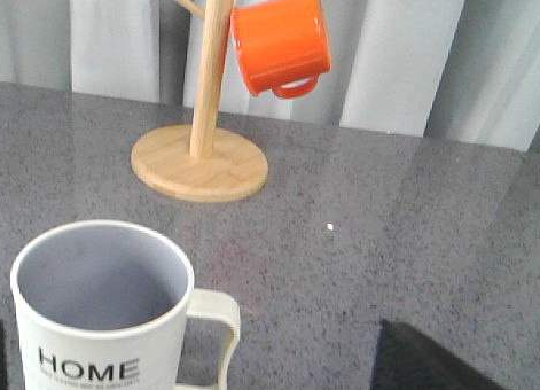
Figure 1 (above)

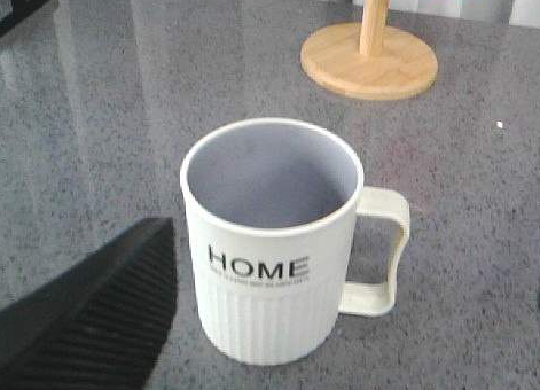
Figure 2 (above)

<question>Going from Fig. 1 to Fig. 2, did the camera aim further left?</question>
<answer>yes</answer>
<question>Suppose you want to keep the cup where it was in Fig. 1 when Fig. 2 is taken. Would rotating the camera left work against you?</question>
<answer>yes</answer>
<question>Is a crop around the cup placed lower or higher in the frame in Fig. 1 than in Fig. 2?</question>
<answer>lower</answer>
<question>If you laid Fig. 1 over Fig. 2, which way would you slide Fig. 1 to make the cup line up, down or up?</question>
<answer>up</answer>
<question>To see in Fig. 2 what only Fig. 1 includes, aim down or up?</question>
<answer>up</answer>
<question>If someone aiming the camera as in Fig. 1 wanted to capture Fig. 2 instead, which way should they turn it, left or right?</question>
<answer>left</answer>
